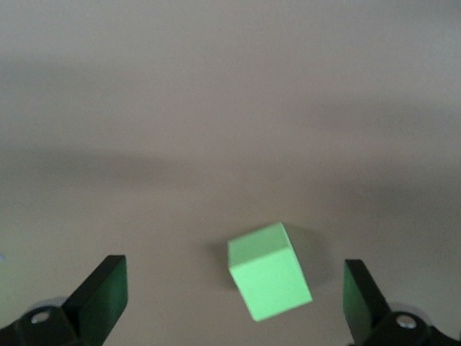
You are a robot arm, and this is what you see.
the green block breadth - 60 mm
